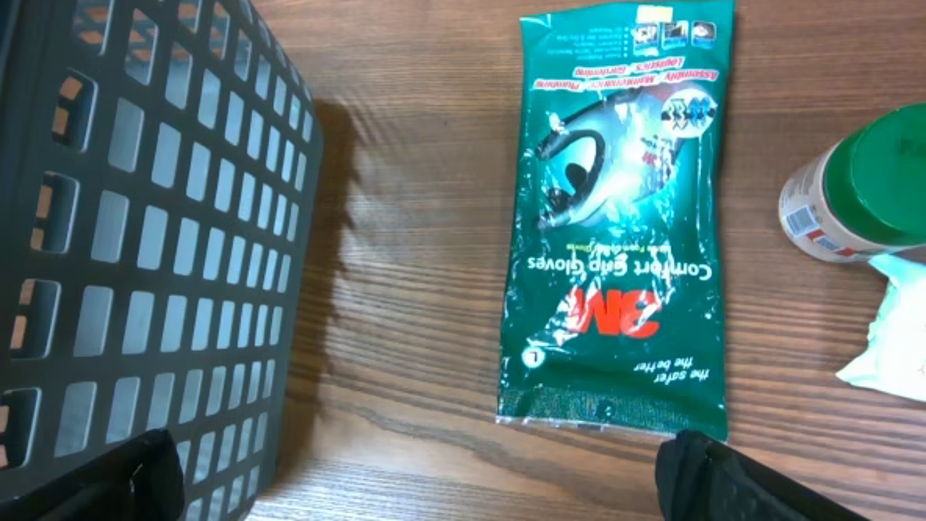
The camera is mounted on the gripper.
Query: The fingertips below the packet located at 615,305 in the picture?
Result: yes
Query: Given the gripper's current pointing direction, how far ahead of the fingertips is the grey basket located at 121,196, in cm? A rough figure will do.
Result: 12 cm
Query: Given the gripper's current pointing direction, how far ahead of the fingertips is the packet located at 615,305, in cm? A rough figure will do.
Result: 22 cm
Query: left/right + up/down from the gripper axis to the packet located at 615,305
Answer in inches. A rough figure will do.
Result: right by 5 in, down by 4 in
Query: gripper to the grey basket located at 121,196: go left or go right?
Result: left
